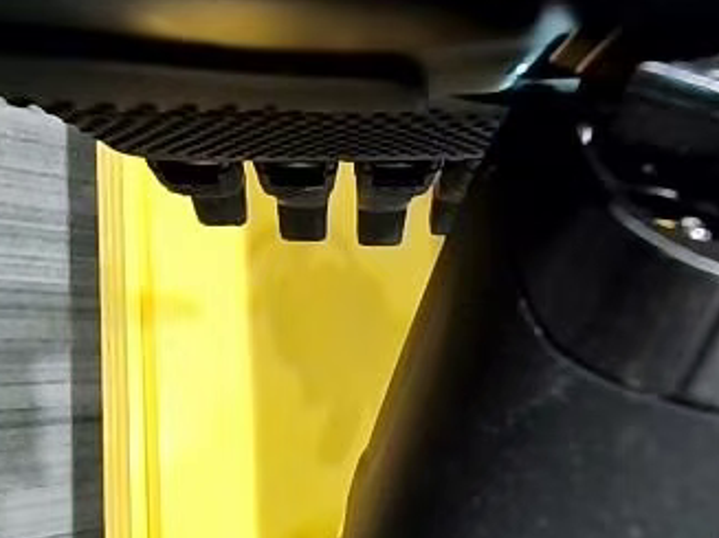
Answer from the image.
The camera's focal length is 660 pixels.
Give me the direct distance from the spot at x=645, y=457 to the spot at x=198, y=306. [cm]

44.1

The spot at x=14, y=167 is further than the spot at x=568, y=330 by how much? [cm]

53.7

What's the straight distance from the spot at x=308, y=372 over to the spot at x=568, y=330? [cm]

47.3

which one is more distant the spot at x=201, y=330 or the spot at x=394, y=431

spot at x=201, y=330

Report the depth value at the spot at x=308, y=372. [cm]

52.3

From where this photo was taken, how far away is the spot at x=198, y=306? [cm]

47.9

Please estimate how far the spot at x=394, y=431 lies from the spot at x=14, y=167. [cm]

61.7

